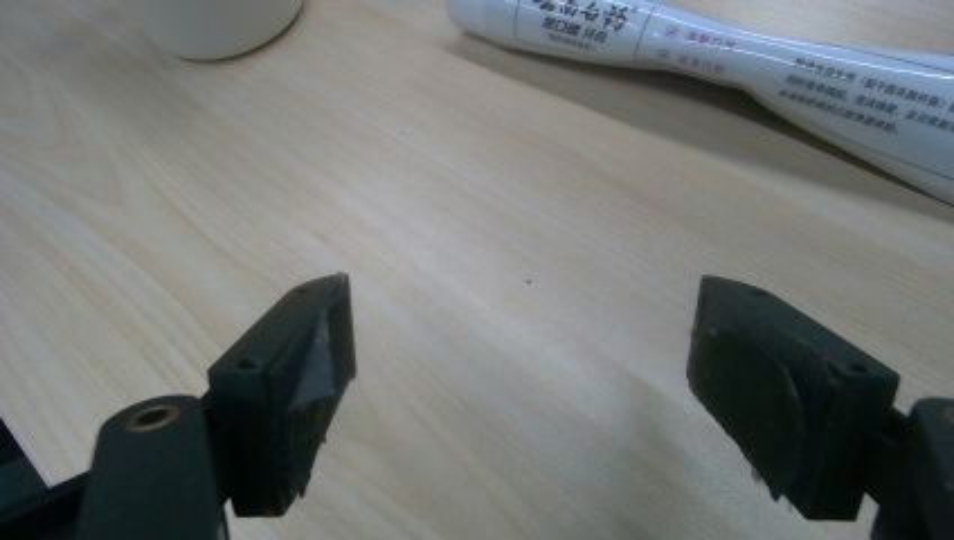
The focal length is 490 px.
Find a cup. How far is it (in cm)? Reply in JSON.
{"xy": [203, 28], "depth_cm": 18.8}
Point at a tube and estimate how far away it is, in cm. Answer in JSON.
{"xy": [865, 95], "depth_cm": 13.3}
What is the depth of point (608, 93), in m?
0.176
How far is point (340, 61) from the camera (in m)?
0.197
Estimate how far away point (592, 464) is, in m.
0.122
